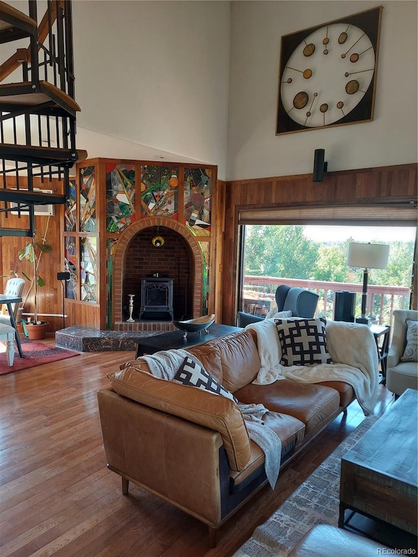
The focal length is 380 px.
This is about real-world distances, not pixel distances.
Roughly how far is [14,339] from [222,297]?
3057 mm

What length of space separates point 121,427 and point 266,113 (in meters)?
4.75

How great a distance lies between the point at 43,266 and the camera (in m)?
6.12

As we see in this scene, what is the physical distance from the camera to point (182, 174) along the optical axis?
548 cm

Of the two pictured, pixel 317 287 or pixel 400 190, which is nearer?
pixel 400 190

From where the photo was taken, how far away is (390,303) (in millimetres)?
4695

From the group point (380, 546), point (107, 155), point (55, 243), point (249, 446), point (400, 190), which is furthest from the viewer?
point (55, 243)

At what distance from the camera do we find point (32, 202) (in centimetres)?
287

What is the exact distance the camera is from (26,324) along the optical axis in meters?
5.94

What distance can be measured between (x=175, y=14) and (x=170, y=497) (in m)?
5.21

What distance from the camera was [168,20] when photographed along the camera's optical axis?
462 cm

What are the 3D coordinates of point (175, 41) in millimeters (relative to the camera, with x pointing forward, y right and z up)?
(4742, -421, 2969)

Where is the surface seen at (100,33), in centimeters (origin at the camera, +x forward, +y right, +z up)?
(395, -113, 255)

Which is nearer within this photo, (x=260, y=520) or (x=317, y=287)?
(x=260, y=520)

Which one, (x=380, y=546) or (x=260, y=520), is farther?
(x=260, y=520)

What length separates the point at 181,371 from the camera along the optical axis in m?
2.38

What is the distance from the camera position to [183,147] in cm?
501

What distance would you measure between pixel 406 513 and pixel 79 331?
4.67 meters

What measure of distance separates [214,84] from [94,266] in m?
3.15

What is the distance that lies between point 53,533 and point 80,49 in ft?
13.4

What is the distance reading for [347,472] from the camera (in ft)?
6.25

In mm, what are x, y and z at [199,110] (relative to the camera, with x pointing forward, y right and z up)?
(5234, -131, 2320)

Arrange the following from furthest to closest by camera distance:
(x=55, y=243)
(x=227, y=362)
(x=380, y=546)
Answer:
(x=55, y=243)
(x=227, y=362)
(x=380, y=546)
